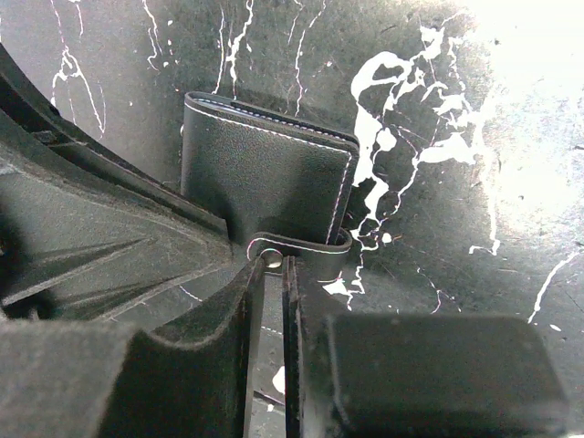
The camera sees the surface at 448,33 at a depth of 5 in.
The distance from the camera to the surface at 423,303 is 7 in.
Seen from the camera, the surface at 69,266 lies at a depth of 5 in.
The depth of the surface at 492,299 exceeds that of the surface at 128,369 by 5 in.
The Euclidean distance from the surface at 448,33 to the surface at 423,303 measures 4 in.
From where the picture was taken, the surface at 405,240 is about 6 in away.
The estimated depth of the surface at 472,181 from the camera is 5 in.
